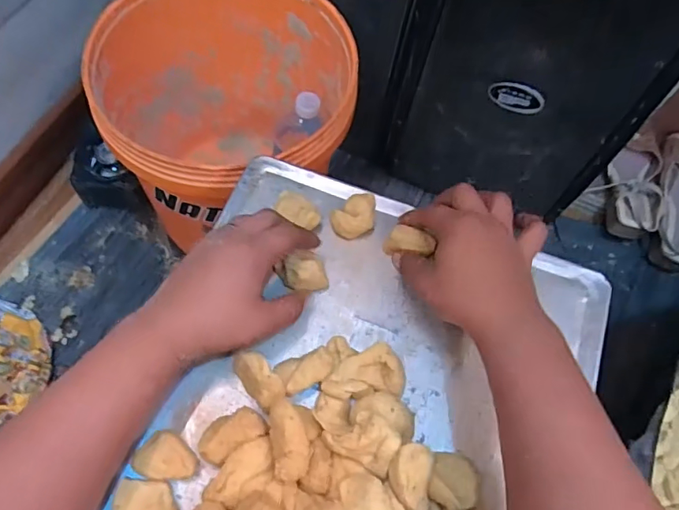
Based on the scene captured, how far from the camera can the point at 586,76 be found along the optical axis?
2.047 feet

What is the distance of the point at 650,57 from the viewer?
570mm

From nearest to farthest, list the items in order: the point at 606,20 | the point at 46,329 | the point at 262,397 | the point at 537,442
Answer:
1. the point at 537,442
2. the point at 262,397
3. the point at 606,20
4. the point at 46,329

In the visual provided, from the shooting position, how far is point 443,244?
1.238 ft

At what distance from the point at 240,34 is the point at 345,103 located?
0.248 m

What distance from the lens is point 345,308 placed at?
0.423 m

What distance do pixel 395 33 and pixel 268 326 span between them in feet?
1.512

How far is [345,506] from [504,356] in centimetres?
13.7

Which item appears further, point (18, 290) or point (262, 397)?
point (18, 290)

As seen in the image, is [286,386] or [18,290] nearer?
[286,386]

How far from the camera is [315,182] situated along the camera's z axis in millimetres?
464

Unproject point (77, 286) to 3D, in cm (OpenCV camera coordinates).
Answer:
(-40.6, 4.8, 75.7)

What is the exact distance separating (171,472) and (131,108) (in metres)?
0.501

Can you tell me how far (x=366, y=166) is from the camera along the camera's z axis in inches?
35.35

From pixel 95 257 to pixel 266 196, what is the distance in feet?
1.503

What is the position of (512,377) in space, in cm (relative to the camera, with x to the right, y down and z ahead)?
(10.0, 7.2, 30.6)

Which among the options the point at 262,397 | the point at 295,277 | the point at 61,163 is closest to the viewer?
the point at 262,397

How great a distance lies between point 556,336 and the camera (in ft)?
1.098

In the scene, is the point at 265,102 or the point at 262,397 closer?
the point at 262,397

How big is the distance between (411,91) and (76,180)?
0.523 m

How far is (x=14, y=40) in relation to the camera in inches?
26.13

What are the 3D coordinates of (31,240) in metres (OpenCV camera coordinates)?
(-0.499, -0.024, 0.788)

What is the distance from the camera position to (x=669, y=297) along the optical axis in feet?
2.787
